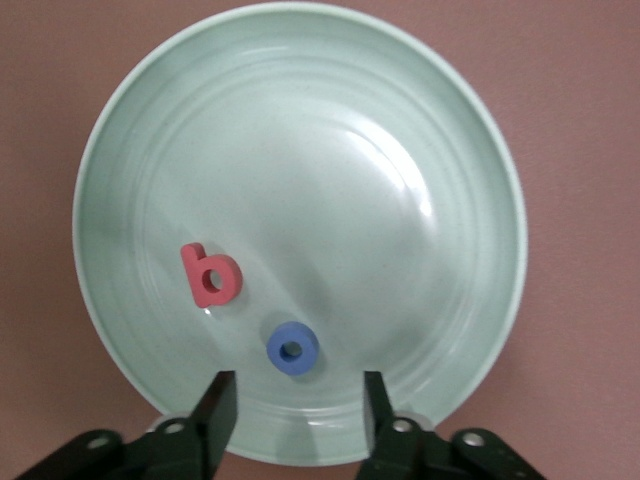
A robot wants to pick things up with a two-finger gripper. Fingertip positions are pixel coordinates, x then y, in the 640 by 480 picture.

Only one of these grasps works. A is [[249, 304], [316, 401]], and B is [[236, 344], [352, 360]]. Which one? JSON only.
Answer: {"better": "B", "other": "blocked"}

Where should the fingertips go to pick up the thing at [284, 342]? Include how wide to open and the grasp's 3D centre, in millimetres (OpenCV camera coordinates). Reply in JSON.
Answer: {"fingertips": [[252, 323], [336, 370]], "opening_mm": 47, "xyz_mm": [-14, 50, 189]}

